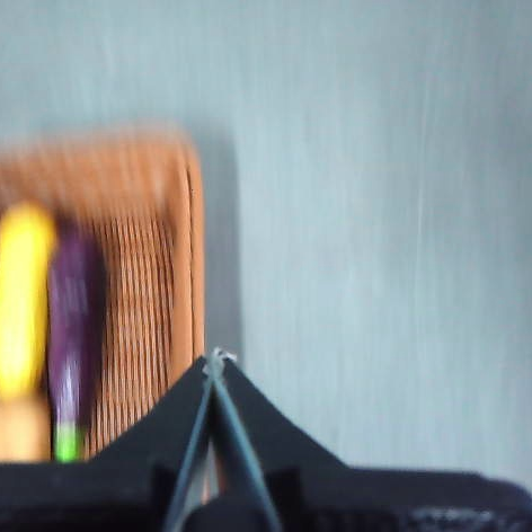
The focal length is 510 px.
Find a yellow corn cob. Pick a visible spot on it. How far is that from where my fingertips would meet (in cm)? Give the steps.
Where the fingertips would meet: at (218, 366), depth ~ 13.4 cm
Yellow corn cob: at (25, 233), depth ~ 37.8 cm
Ahead = object depth - fingertip depth = 37.8 - 13.4 = 24.4 cm
Right of the fingertips ~ -14.3 cm
Down from the fingertips ~ -5.2 cm
Straight-line distance = sqrt(ahead**2 + right**2 + down**2) = sqrt(24.4**2 + (-14.3)**2 + (-5.2)**2) = 28.8 cm
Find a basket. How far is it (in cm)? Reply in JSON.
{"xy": [127, 188], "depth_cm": 41.0}
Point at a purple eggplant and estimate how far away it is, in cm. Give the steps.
Position in the image: (78, 265)
Edge pixels: (49, 345), (102, 345)
Apparent span = 102 - 49 = 53 px
Real span ~ 3.7 cm
Distance from the camera = focal length * real span / apparent span = 510 * 3.7 / 53 = 35.6 cm
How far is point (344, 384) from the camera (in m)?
0.366
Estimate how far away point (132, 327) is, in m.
0.395
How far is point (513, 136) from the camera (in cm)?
38.6
